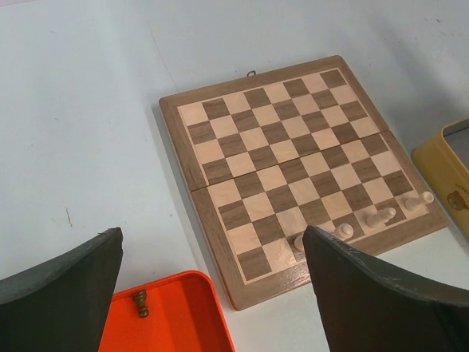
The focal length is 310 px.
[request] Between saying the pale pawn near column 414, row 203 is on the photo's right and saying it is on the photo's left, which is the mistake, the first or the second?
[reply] the second
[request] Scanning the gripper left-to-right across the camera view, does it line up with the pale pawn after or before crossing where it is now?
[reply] after
